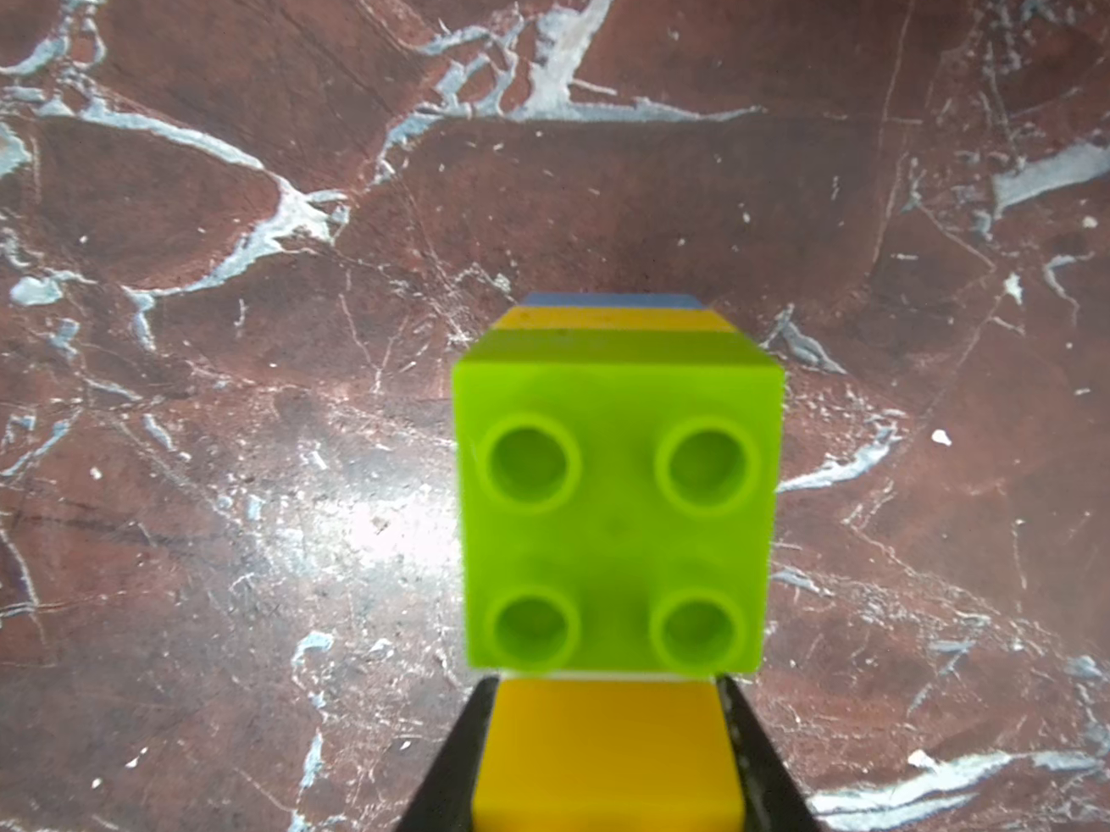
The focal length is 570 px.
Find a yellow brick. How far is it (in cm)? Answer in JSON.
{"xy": [607, 791], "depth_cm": 6.6}
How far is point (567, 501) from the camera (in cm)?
6.4
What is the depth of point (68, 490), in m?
0.161
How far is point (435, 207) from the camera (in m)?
0.143
